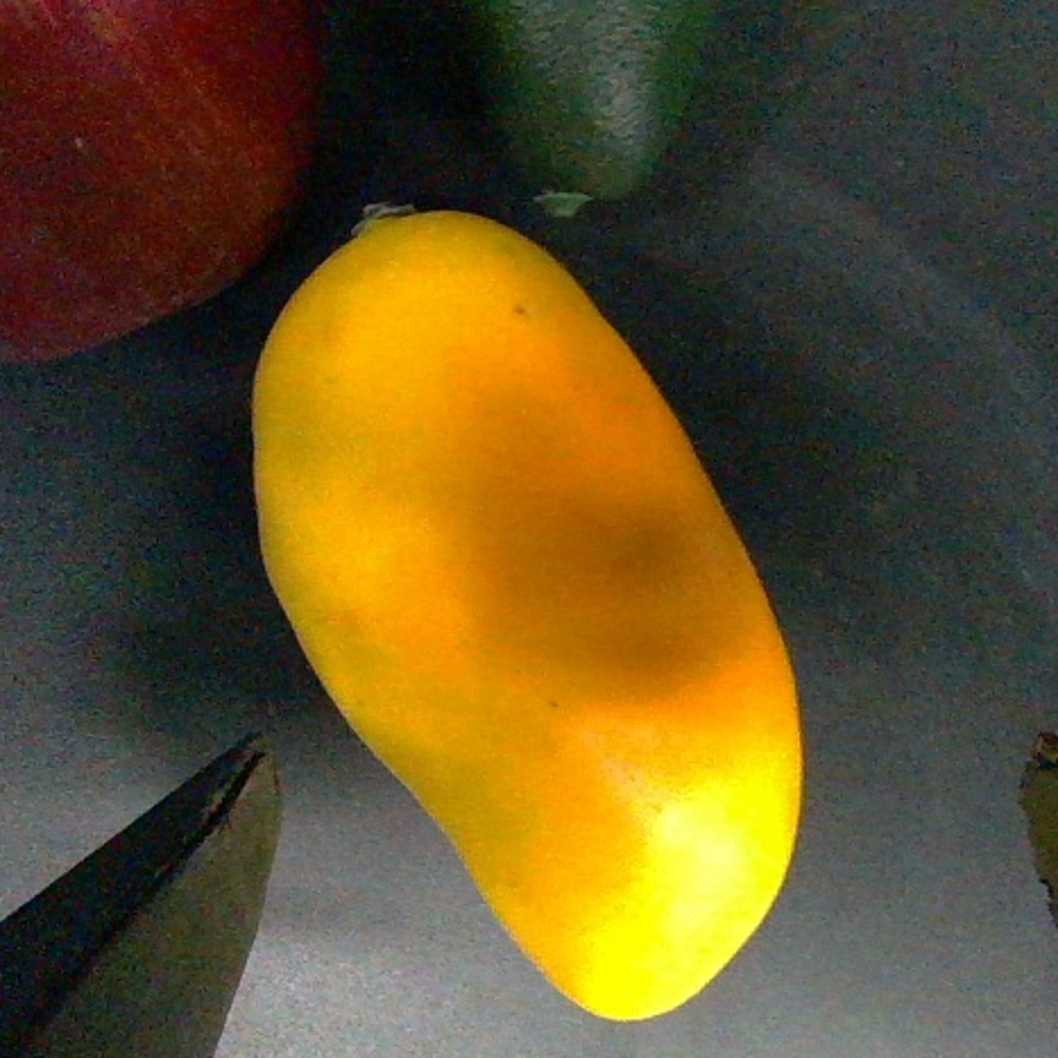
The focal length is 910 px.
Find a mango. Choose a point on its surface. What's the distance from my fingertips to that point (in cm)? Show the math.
Where the fingertips would meet: pixel (629, 757), depth ≈ 10.0 cm
Mango: pixel (524, 599), depth ≈ 10.2 cm
Forward = object depth - fingertip depth = 10.2 - 10.0 = 0.2 cm
Right of the fingertips ≈ -1.2 cm
Down from the fingertips ≈ -1.8 cm
Total distance = √(forward² + right² + down²) = √(0.2² + (-1.2)² + (-1.8)²) = 2.2 cm
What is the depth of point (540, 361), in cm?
10.5
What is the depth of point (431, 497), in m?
0.102
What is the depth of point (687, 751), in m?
0.107
